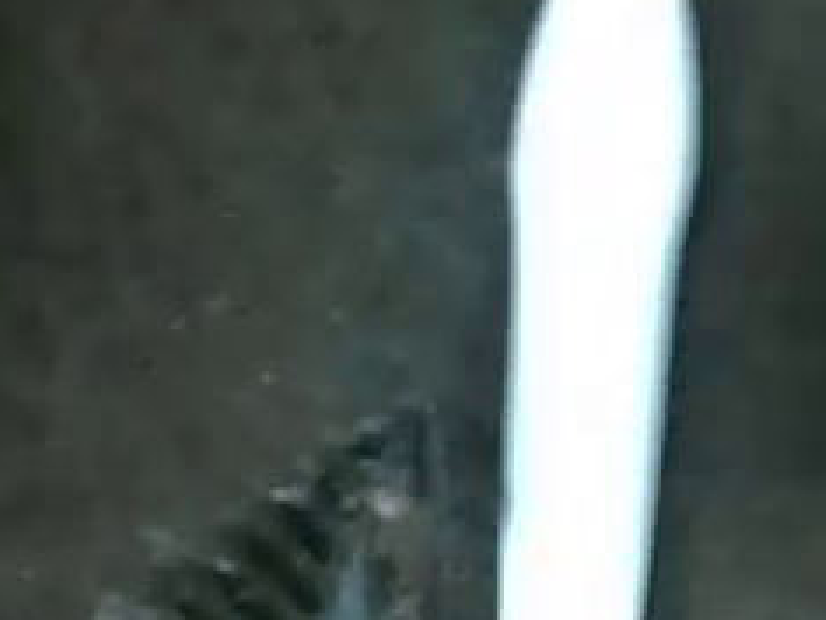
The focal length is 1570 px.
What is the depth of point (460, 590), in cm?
14.3
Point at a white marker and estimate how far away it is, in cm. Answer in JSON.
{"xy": [614, 96], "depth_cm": 11.4}
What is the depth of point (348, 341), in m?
0.134
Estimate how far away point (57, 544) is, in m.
0.148
